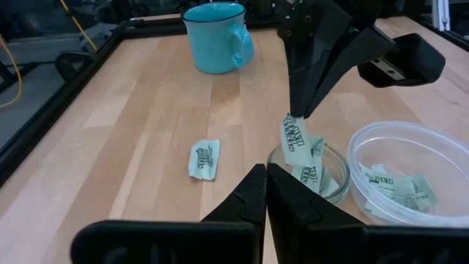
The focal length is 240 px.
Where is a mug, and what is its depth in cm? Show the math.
Pixel: (220, 40)
Edge pixels: (191, 44), (245, 30)
Apparent size = sqrt((245 - 191)**2 + (44 - 30)**2) = 56 px
Actual size ~ 9.6 cm
Depth = focal length * actual size / apparent size = 240 * 9.6 / 56 = 41.1 cm
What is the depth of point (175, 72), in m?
0.451
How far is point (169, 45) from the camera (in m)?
0.544
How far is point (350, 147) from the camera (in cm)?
21.6
